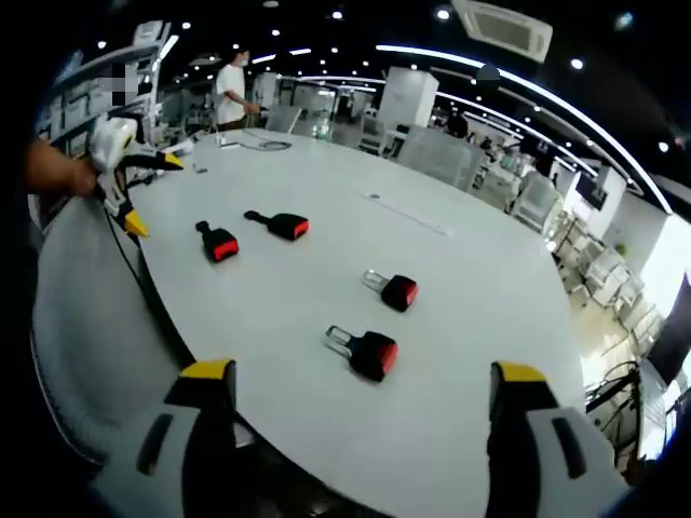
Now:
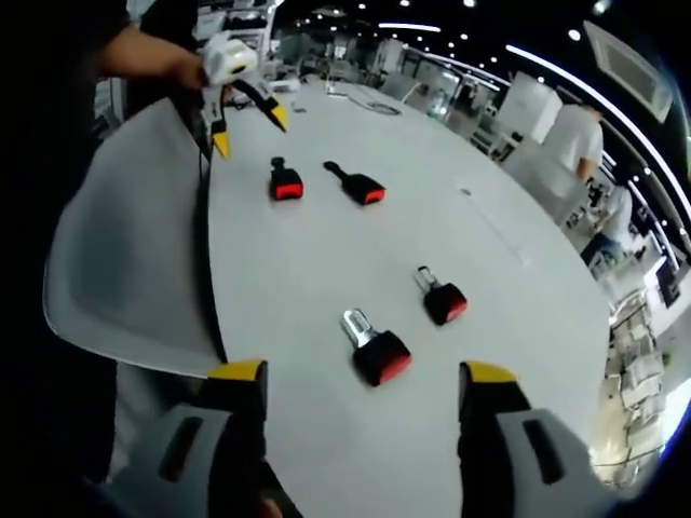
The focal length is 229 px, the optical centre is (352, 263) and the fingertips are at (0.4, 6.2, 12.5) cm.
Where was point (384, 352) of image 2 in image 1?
[372, 349]
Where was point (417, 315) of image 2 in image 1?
[380, 310]
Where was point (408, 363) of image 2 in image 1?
[396, 350]
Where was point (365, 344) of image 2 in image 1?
[355, 352]
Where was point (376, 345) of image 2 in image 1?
[364, 349]
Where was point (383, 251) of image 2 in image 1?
[327, 272]
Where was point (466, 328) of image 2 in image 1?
[426, 306]
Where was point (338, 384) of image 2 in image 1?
[344, 389]
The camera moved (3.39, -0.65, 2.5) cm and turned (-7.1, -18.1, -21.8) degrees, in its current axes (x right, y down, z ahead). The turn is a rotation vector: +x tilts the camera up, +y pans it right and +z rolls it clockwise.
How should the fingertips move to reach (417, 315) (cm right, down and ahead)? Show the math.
In image 1: (380, 310)
Lens distortion: too large to triangulate
Estimated depth ~ 28.1 cm
Right of the camera ~ 8.3 cm
Down from the camera ~ 6.8 cm
From the fingertips = (right, down, depth) - fingertips = (8.3, 6.8, 28.1) - (0.4, 6.2, 12.5) = (7.9, 0.6, 15.6) cm
Would closing now pinch that exact spot? no
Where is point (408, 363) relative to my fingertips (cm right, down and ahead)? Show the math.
In image 1: (396, 350)
Lens distortion: too large to triangulate
Estimated depth ~ 21.6 cm
Right of the camera ~ 5.8 cm
Down from the camera ~ 10.4 cm
From the fingertips = (right, down, depth) - fingertips = (5.8, 10.4, 21.6) - (0.4, 6.2, 12.5) = (5.4, 4.2, 9.1) cm
Would closing now pinch that exact spot? no
